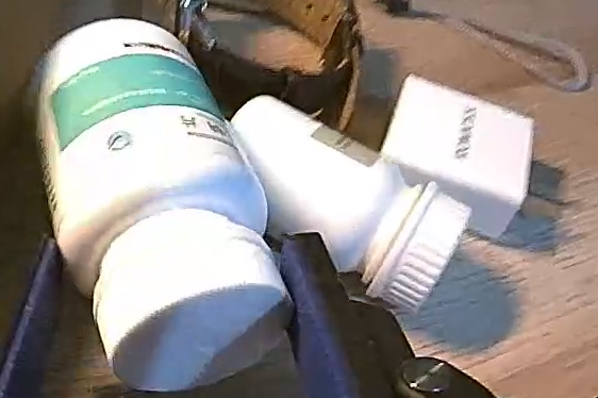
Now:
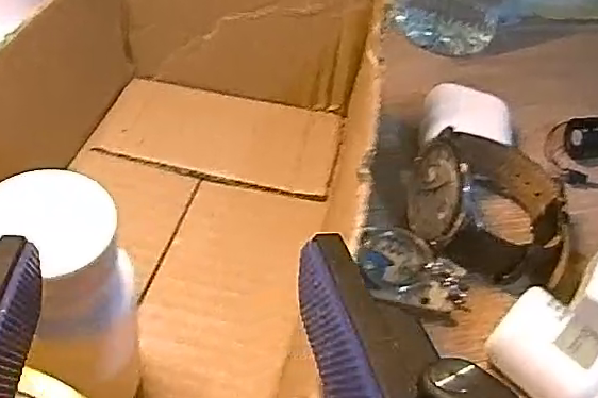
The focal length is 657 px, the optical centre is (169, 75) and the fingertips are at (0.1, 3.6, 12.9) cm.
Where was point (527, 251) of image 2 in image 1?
[288, 78]
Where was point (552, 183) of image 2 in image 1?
[339, 2]
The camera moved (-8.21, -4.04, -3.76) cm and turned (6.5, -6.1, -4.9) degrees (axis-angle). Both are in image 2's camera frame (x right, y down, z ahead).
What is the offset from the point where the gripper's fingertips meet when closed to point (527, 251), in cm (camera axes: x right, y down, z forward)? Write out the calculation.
Match in image 1: (288, 78)
Lens distortion: too large to triangulate
Estimated depth ≈ 21.7 cm
Right of the camera ≈ 13.6 cm
Down from the camera ≈ 6.7 cm
Offset = (right, down, depth) - fingertips = (13.6, 6.7, 21.7) - (0.1, 3.6, 12.9) = (13.5, 3.1, 8.8) cm
Would the fingertips close on that exact spot? no
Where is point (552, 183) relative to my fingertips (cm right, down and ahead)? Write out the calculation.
Match in image 1: (339, 2)
Lens distortion: too large to triangulate
Estimated depth ≈ 23.7 cm
Right of the camera ≈ 15.9 cm
Down from the camera ≈ 4.5 cm
Offset = (right, down, depth) - fingertips = (15.9, 4.5, 23.7) - (0.1, 3.6, 12.9) = (15.8, 0.9, 10.8) cm
Would the fingertips close on that exact spot? no
